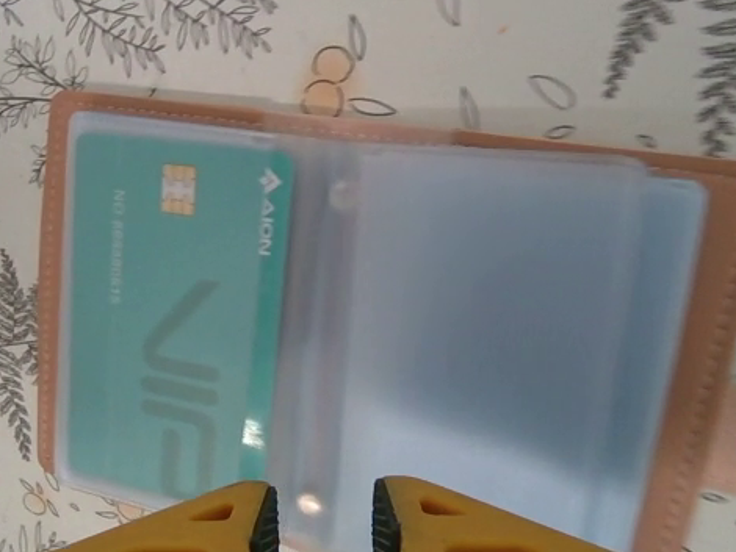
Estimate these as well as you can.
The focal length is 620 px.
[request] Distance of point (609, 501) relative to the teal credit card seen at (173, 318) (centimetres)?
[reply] about 10.2 centimetres
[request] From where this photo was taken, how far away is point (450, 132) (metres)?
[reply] about 0.132 metres
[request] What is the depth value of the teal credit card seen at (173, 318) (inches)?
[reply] about 5.6 inches
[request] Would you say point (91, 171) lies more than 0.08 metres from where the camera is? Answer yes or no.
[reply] yes
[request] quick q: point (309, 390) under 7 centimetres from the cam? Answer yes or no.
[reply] no
